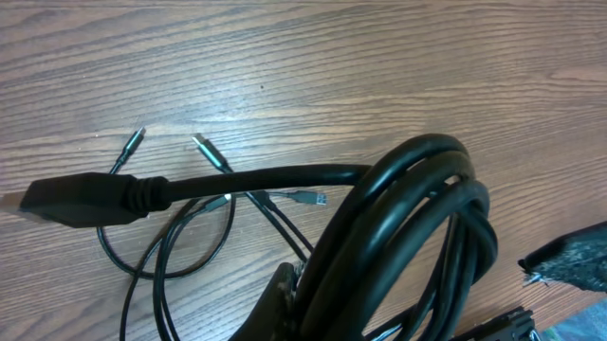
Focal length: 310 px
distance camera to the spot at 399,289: 423 mm
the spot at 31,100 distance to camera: 286 mm
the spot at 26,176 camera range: 284 mm
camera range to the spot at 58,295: 293 mm
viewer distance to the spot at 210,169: 340 mm
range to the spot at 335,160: 390 mm
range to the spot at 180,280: 329 mm
